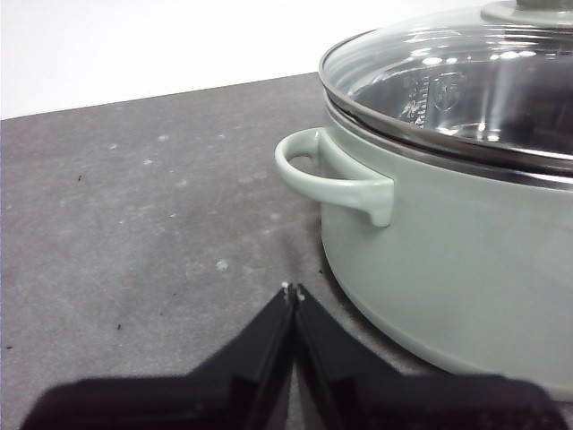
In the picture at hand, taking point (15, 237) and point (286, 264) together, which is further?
point (15, 237)

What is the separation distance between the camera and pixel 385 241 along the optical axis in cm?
20.7

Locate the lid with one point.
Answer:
[457, 76]

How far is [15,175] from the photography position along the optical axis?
0.502m

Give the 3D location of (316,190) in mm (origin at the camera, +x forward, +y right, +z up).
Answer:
(194, 11, 12)

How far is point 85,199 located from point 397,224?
1.201 feet

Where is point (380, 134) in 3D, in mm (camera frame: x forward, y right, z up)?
(192, 41, 38)

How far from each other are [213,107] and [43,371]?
0.467 meters

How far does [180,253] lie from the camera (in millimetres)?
348

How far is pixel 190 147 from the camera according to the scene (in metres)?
0.526

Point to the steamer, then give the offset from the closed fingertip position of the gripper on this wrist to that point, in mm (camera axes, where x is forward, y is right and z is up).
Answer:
(448, 269), offset (55, 71, 2)

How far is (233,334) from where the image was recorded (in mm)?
273

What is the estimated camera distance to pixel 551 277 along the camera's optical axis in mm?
165

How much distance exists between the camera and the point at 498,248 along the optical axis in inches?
6.65

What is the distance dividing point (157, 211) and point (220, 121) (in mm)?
231

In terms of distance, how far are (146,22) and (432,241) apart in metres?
0.655

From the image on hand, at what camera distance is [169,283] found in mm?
318

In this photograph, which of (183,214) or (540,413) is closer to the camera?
(540,413)

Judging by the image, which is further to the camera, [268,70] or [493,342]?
[268,70]
